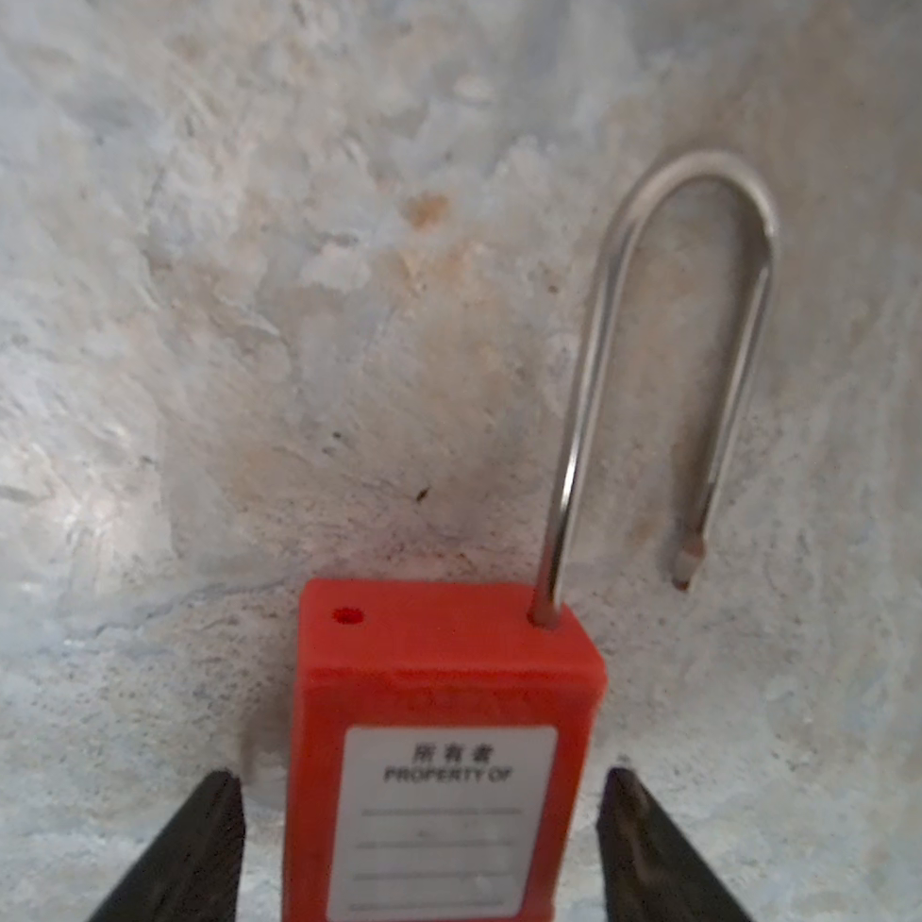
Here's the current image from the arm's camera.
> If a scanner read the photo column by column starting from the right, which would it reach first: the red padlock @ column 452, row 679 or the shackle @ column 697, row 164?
The shackle.
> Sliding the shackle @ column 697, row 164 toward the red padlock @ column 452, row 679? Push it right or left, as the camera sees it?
Left.
